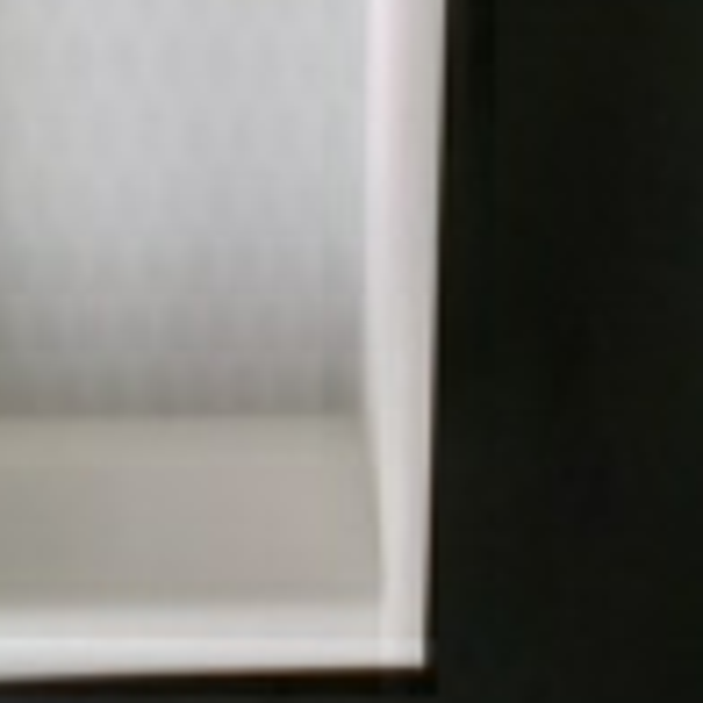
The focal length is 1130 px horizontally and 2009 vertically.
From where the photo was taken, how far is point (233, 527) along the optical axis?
154 mm

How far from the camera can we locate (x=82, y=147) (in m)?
0.17

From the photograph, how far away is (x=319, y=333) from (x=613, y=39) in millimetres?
51

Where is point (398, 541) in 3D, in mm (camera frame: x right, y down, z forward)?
(6, 13, 139)

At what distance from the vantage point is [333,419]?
0.18 meters

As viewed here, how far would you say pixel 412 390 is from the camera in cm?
13.5

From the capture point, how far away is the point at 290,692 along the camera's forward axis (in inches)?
7.38

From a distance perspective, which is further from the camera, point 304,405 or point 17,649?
point 304,405

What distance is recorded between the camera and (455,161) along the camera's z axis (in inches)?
6.85

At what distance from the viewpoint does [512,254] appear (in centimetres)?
17.7

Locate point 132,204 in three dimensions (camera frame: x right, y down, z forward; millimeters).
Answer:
(-33, -12, 170)

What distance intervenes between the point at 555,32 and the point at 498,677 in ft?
0.20

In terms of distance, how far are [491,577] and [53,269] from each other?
0.248 feet

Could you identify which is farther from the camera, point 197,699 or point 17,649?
point 197,699

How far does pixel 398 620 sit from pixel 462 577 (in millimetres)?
48

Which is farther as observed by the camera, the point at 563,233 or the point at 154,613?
the point at 563,233

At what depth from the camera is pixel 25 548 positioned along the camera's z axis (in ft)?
0.48
